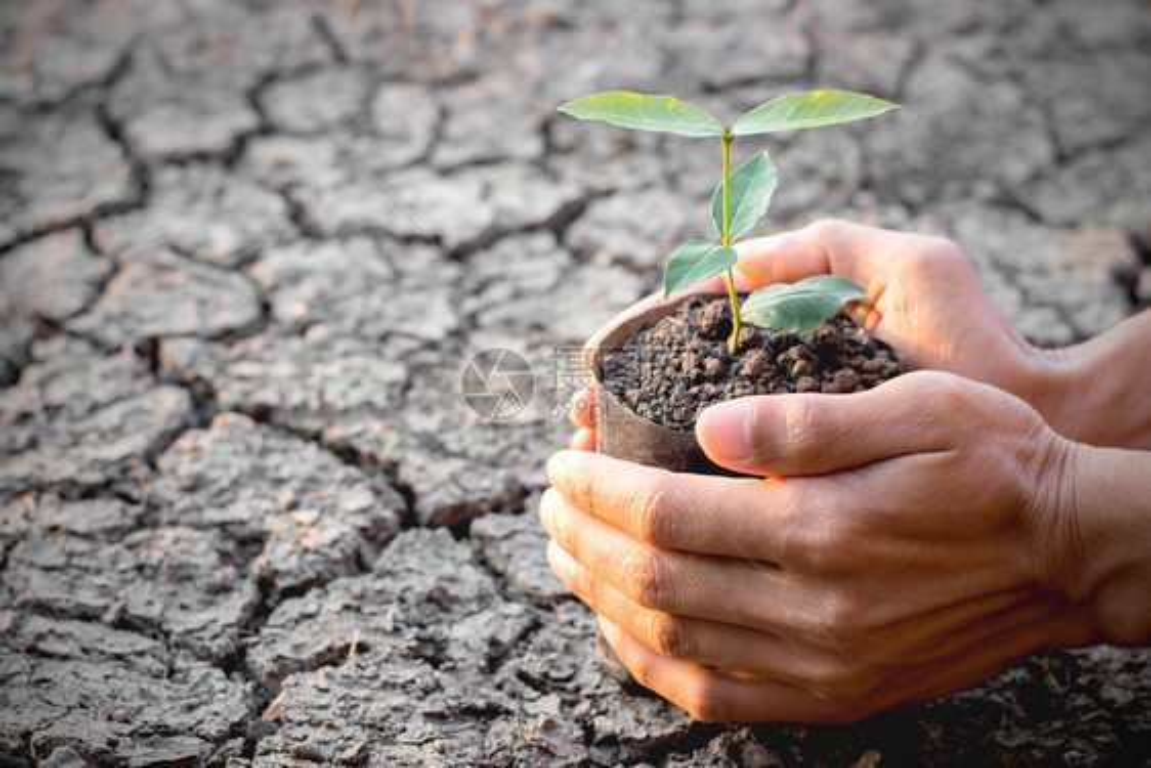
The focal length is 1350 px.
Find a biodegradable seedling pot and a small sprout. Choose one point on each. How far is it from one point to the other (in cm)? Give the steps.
Biodegradable seedling pot: at (650, 433), depth ≈ 39.4 cm
Small sprout: at (744, 193), depth ≈ 39.7 cm
Offset in the image plane ≈ 7.6 cm
Depth offset = 39.7 - 39.4 = 0.3 cm
Total distance = √(offset in the image plane² + depth offset²) = √(7.6² + 0.3²) = 7.6 cm
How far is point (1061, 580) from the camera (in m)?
0.41
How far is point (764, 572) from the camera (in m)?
0.40
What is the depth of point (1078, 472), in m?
0.40
